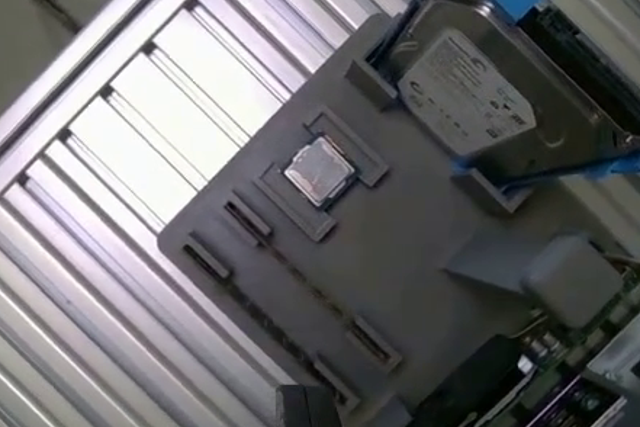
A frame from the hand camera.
the square silver CPU chip seen at column 318, row 169 width, estimated (centimeters): 3
the square silver CPU chip seen at column 318, row 169 z-depth (centimeters): 35
